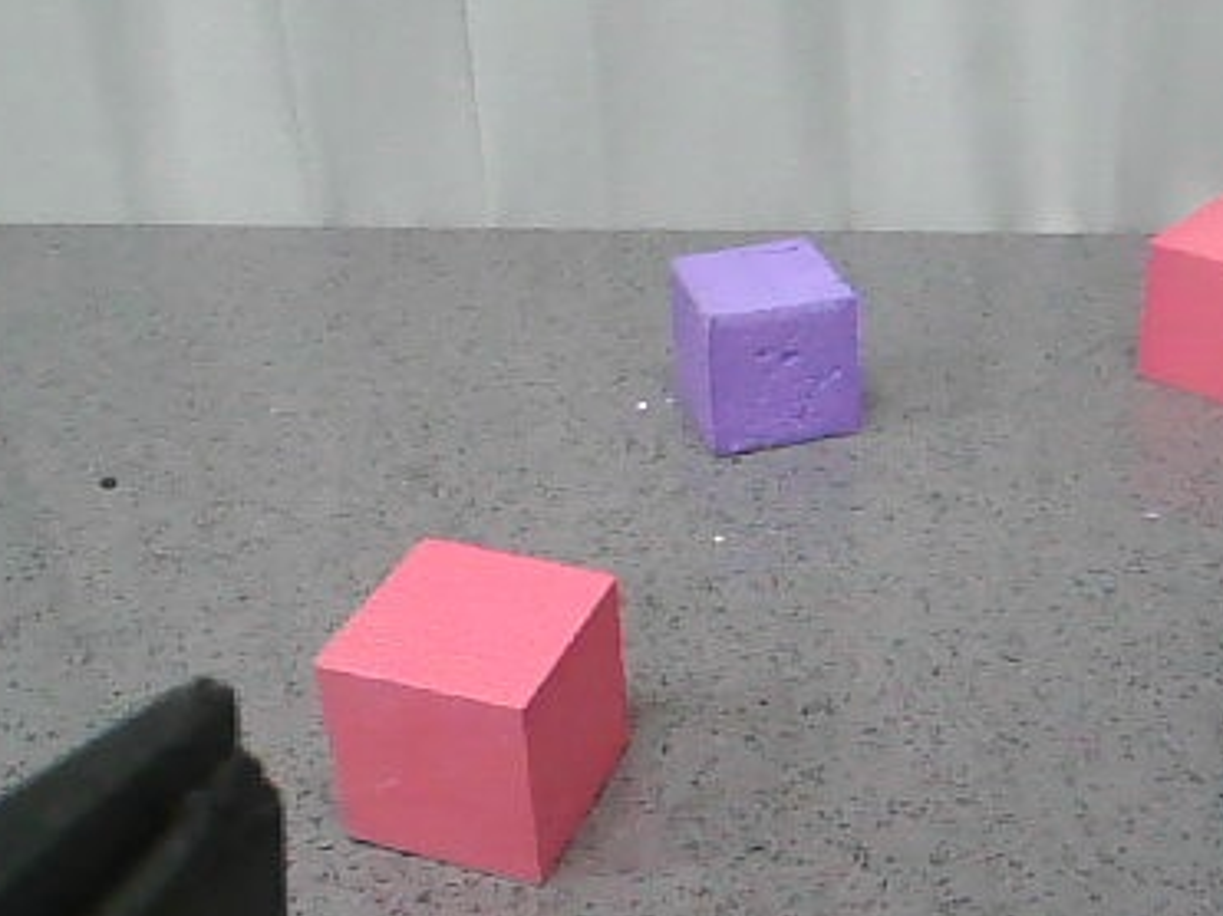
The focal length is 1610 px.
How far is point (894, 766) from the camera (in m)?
0.464
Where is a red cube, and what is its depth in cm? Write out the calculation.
Location: (473, 680)
Edge pixels: (439, 859), (501, 556)
Size in pixels = √((501 − 439)² + (859 − 556)²) = 309 px
True size ≈ 8.2 cm
Depth = focal length × true size ÷ size in pixels = 1610 × 8.2 ÷ 309 = 42.7 cm
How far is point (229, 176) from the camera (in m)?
0.811
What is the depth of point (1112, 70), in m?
0.756
